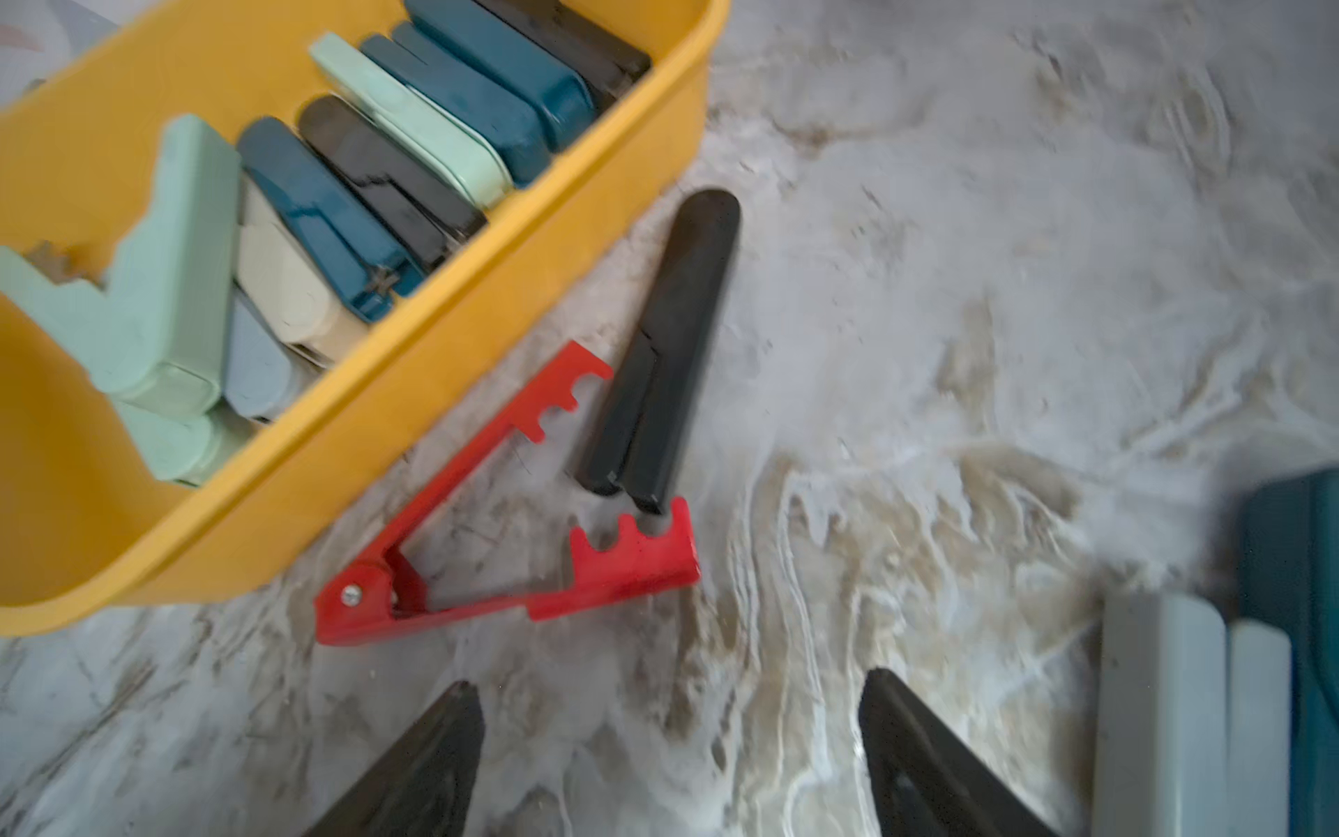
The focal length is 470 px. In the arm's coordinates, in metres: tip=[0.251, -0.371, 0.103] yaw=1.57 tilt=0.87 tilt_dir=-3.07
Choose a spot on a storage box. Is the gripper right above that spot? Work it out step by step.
Storage box: at (109, 536)
Where the gripper would land: (681, 675)
Gap right in the image ≈ -0.229 m
Gap up in the image ≈ 0.049 m
Image right, in the arm's axes = (cos(yaw), sin(yaw)) = (cos(1.57), sin(1.57)) = (0.001, 1.000)
Image up, in the arm's axes = (-sin(yaw), cos(yaw)) = (-1.000, 0.001)
Move = gap right × image right + gap up × image up = -0.229 × (0.001, 1.000) + 0.049 × (-1.000, 0.001) = (-0.049, -0.229) m
Goal = tip + move = (0.251, -0.371) + (-0.049, -0.229) = (0.202, -0.600) m
Distance to move = √((-0.049)² + (-0.229)²) = 0.234 m
Lined up (within 0.02 m)? 0.234 ≥ 0.02, so no
